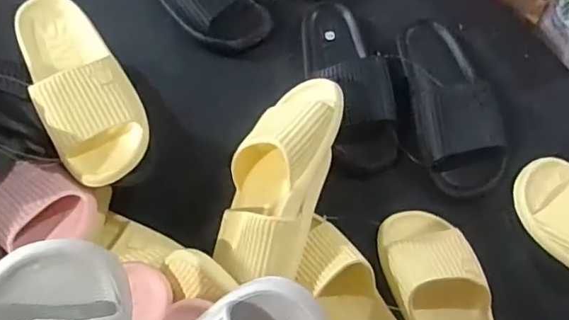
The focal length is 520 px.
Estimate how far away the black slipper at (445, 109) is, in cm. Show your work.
Edge pixels: (435, 21), (470, 198)
True span across the line of sight ~ 23.5 cm
Span in the image = sqrt((470 - 435)**2 + (198 - 21)**2) = 180 px
Depth = focal length * true span / span in the image = 520 * 23.5 / 180 = 67.9 cm
